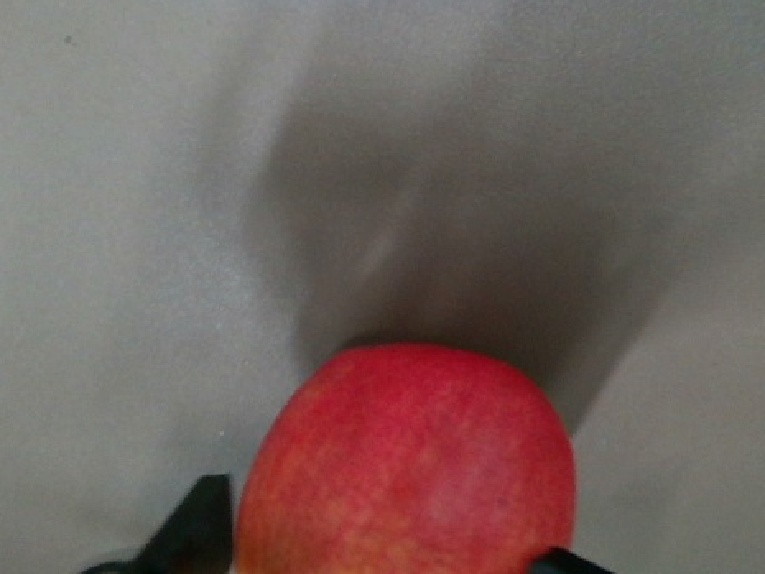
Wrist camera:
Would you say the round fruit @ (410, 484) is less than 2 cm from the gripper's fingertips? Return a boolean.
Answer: false
